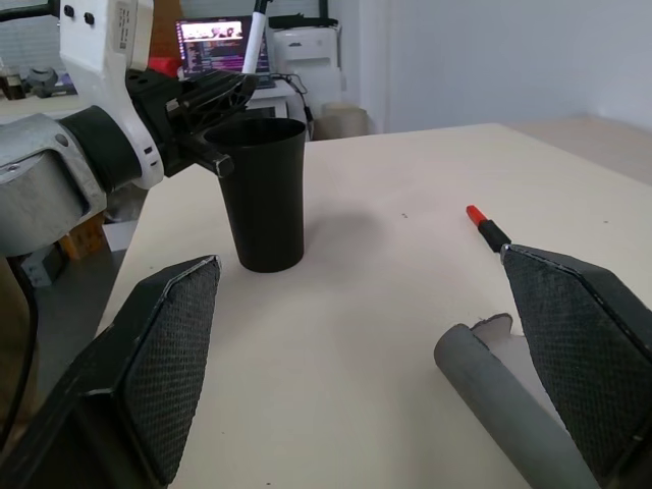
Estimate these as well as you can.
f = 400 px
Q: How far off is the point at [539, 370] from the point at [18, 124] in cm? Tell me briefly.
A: About 24.7 cm apart.
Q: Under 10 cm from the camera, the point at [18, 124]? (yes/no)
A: no
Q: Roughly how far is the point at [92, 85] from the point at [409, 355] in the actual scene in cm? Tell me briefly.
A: Somewhere around 23.8 cm.
